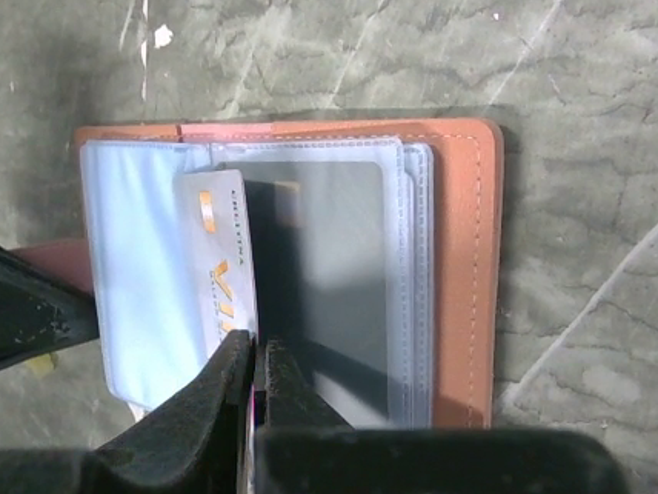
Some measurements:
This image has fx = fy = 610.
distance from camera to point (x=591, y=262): 12 cm
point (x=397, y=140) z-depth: 13 cm
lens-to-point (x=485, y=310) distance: 13 cm
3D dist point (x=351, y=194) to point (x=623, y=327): 6 cm
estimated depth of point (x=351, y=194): 14 cm
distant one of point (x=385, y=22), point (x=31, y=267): Point (x=31, y=267)
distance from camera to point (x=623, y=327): 12 cm
